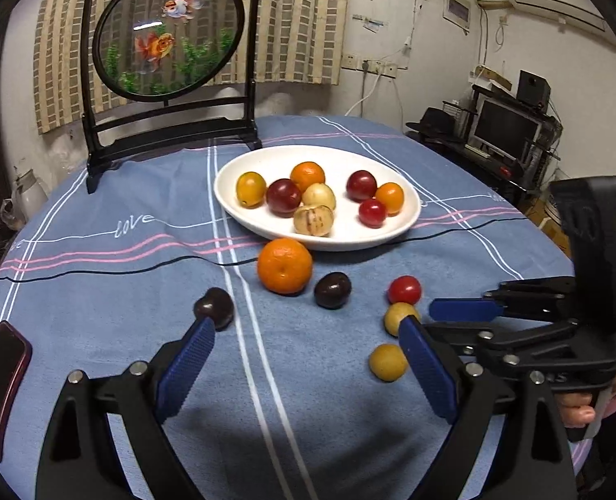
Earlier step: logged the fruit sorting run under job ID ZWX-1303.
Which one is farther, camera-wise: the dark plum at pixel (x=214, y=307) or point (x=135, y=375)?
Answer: The dark plum at pixel (x=214, y=307)
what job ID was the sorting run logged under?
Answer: ZWX-1303
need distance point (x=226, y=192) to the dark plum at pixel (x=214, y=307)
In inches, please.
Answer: 6.2 inches
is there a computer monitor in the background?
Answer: Yes, on the right
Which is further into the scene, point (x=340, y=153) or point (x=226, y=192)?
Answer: Point (x=340, y=153)
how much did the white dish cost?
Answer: The photo can't tell us what the dish cost.
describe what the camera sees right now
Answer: A gripper reaches over a table with a blue striped cloth, where small round fruits lie loose and in a white dish, with a decorative goldfish panel and a computer desk behind.
